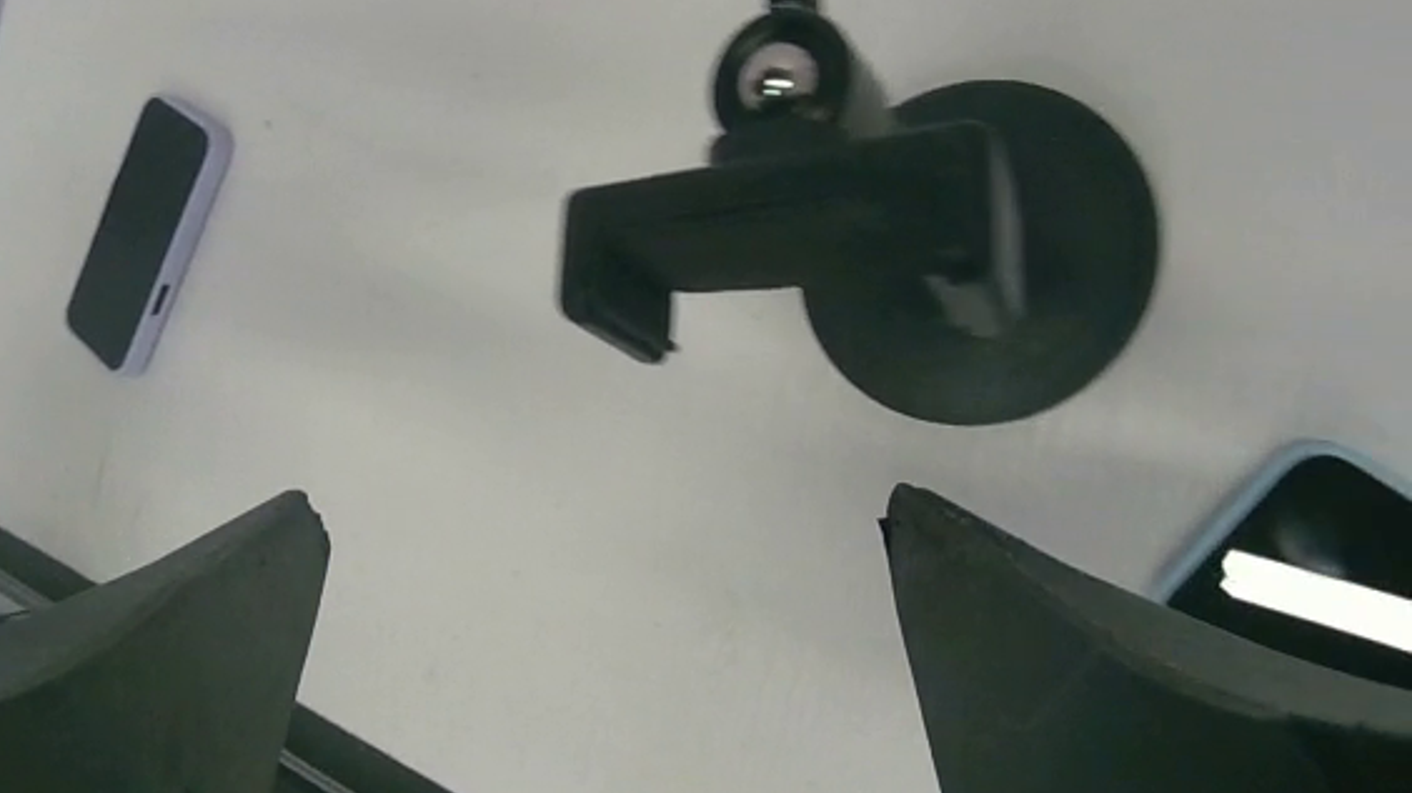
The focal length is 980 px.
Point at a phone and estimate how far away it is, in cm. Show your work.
Position in the image: (179, 153)
Endpoints: (98, 359), (196, 110)
Span in pixels = sqrt((196 - 98)**2 + (359 - 110)**2) = 268 px
Actual span ~ 15.0 cm
Distance = focal length * actual span / span in pixels = 980 * 15.0 / 268 = 54.9 cm
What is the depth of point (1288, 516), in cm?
26.5
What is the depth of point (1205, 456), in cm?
28.5
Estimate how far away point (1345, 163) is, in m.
0.272
